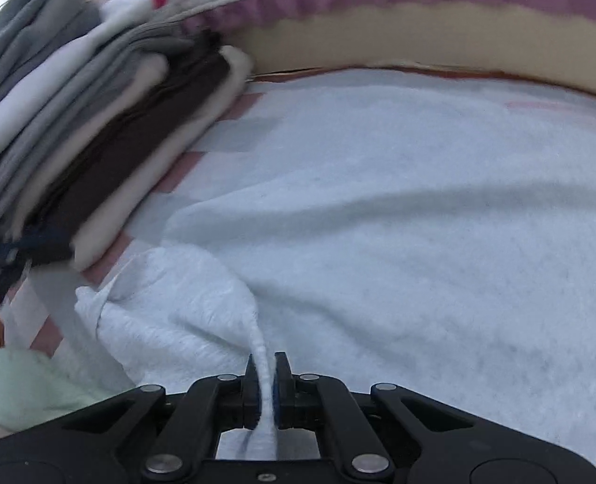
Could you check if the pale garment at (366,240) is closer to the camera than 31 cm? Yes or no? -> Yes.
